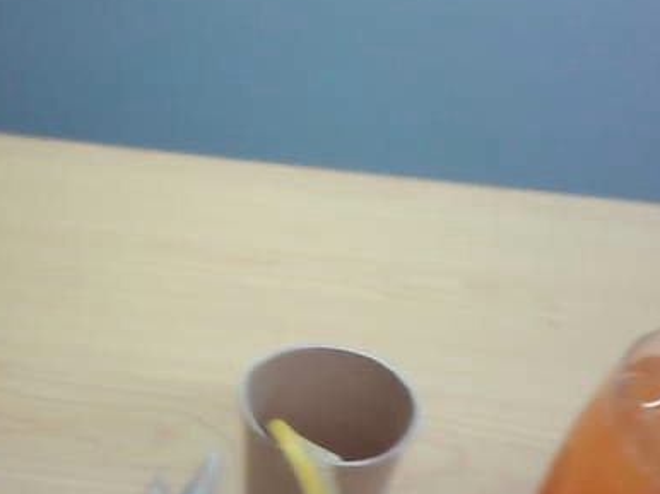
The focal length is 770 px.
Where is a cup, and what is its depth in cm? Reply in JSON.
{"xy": [341, 399], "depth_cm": 36.1}
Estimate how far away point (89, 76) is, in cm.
77.8
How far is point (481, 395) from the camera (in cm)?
48.0
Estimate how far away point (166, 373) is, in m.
0.472
